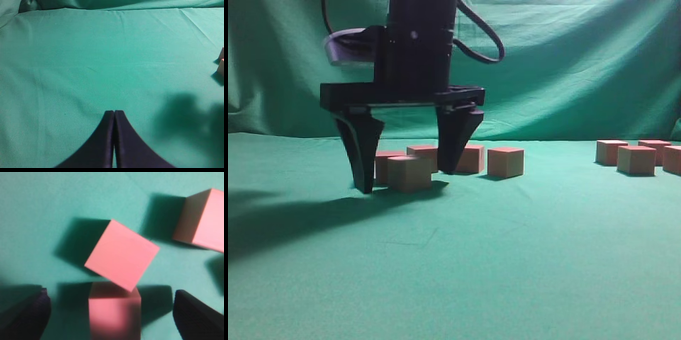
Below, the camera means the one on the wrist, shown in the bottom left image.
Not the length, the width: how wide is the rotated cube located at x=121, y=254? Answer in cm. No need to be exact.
A gripper closing on the rotated cube located at x=121, y=254 needs an opening of about 3 centimetres.

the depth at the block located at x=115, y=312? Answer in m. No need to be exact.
Measured from the camera, the block located at x=115, y=312 is 0.10 metres away.

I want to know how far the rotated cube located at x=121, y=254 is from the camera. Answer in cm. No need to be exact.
From where the picture was taken, the rotated cube located at x=121, y=254 is about 9 centimetres away.

